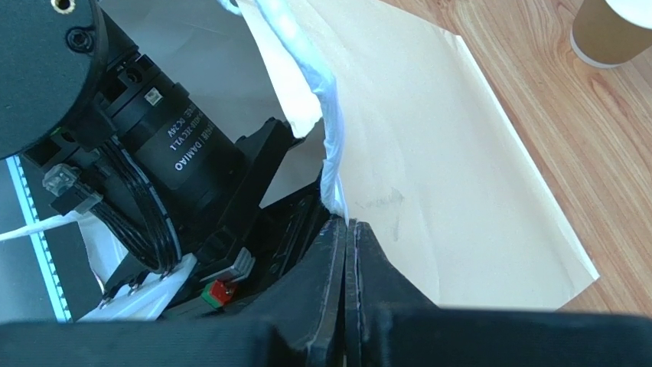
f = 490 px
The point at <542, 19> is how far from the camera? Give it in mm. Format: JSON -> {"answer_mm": 474}
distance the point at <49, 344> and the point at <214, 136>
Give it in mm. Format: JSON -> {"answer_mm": 161}
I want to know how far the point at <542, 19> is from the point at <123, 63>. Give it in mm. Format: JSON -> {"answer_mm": 429}
